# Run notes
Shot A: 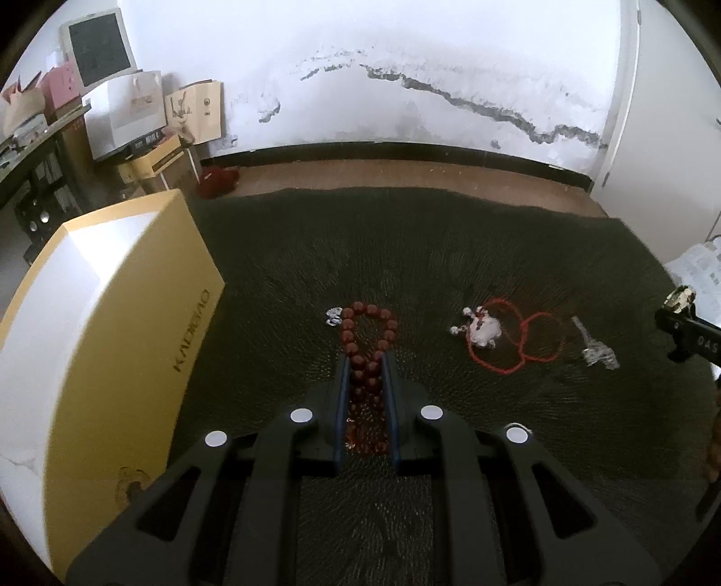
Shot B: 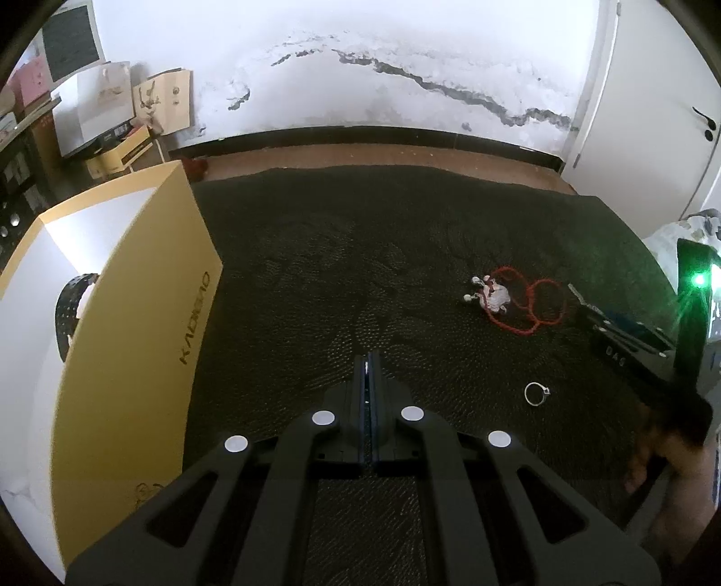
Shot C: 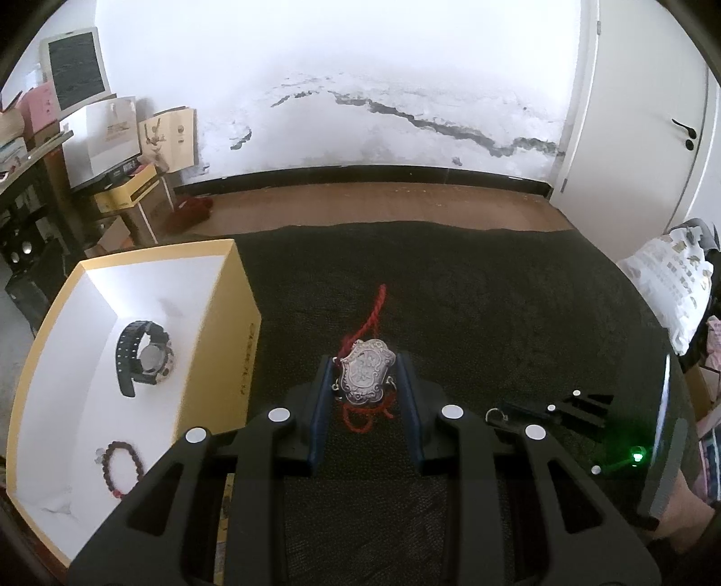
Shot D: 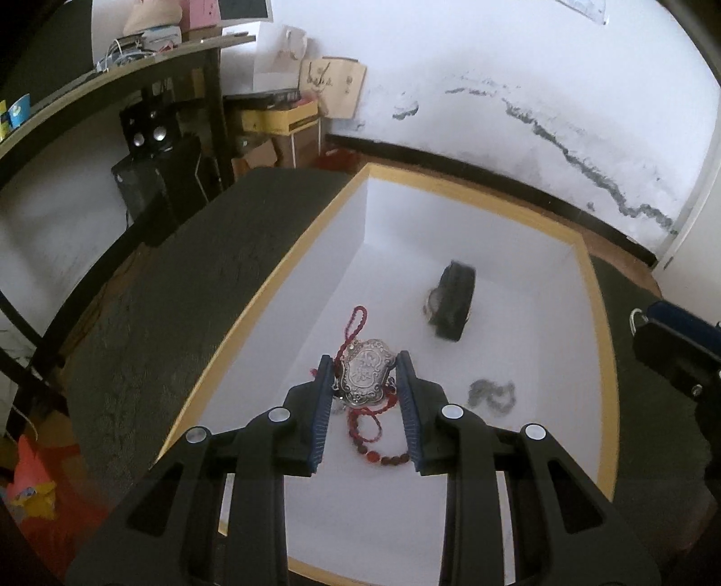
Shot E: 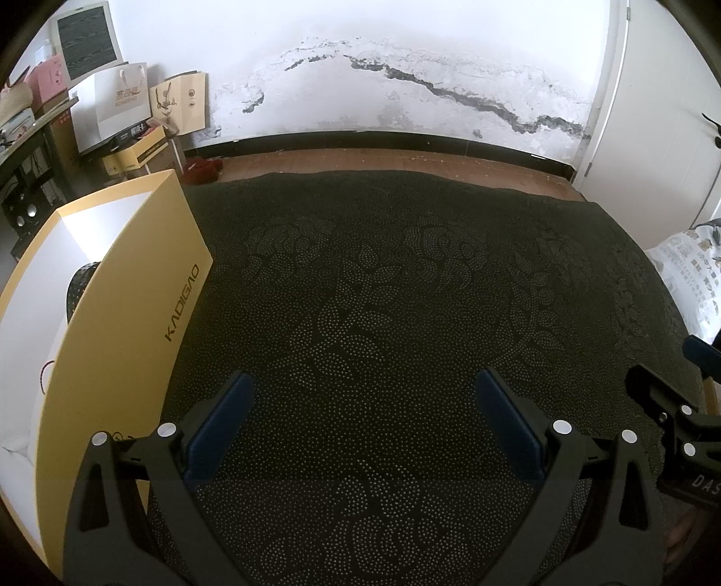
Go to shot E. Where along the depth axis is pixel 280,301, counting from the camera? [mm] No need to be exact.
224 millimetres
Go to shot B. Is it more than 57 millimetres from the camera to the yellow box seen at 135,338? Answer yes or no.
Yes
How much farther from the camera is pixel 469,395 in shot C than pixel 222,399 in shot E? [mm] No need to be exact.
154 millimetres
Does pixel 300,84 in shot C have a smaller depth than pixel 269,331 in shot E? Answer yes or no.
No
